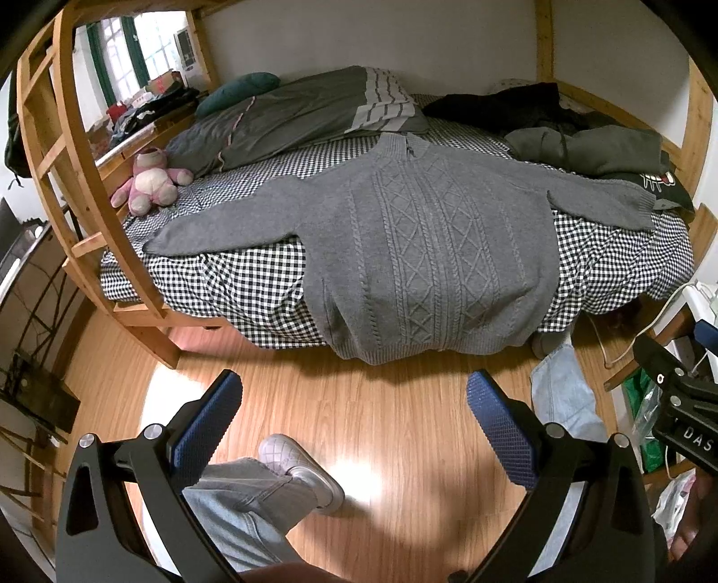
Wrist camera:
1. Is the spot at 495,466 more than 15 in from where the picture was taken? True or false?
true
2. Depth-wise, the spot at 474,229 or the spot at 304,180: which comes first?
the spot at 474,229
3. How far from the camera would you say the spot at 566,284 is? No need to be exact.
18 in
